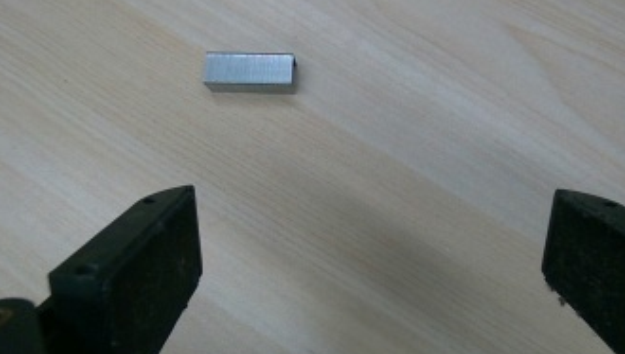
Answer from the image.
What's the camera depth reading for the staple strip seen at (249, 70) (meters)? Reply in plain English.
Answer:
Somewhere near 0.156 m.
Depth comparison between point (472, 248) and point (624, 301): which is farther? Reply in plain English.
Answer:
Point (472, 248).
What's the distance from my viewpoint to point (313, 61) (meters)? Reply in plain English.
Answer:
It's 0.166 m away.
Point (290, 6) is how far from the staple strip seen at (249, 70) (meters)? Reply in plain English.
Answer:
It comes to 0.037 m.
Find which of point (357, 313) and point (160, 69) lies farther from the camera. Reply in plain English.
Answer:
Point (160, 69), I'd say.
